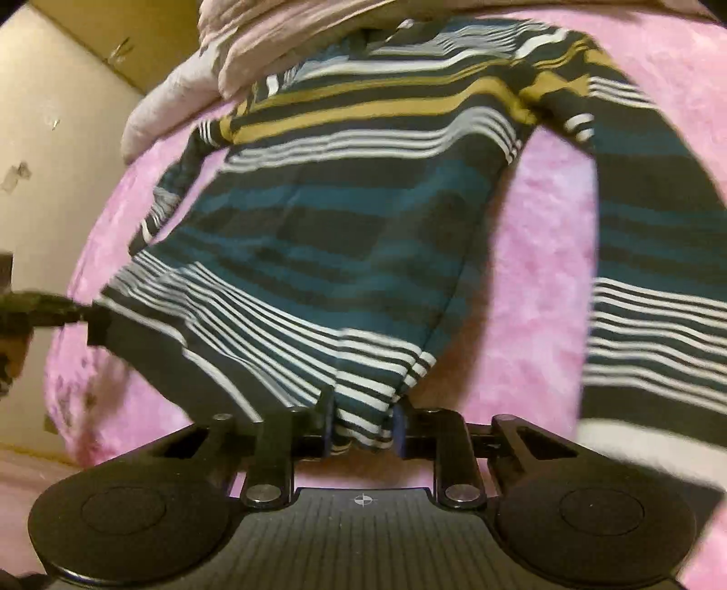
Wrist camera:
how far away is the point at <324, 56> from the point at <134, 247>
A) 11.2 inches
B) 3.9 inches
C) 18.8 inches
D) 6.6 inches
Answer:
C)
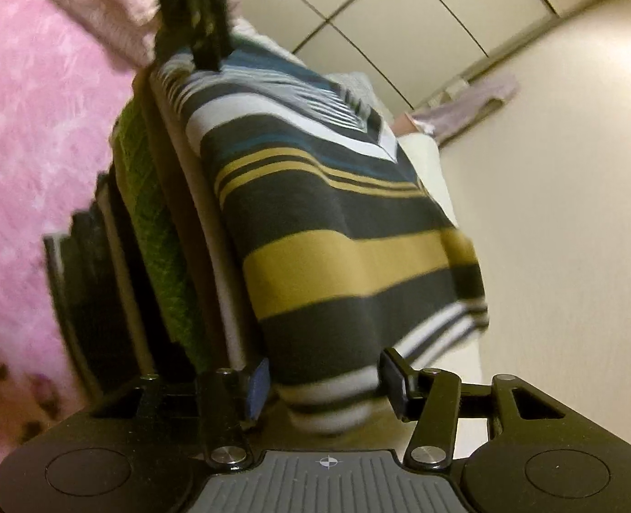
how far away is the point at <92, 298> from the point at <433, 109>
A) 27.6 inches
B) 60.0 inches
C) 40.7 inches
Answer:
B)
